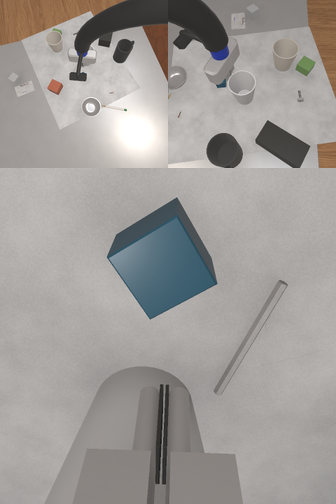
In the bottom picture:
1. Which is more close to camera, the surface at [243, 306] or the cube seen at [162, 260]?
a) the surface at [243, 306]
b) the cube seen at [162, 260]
b)
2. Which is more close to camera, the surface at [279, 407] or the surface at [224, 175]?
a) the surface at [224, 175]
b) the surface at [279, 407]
a)
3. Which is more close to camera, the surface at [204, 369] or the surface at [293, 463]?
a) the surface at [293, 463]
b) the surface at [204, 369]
b)
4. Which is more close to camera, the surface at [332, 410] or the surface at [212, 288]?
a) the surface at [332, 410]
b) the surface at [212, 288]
b)
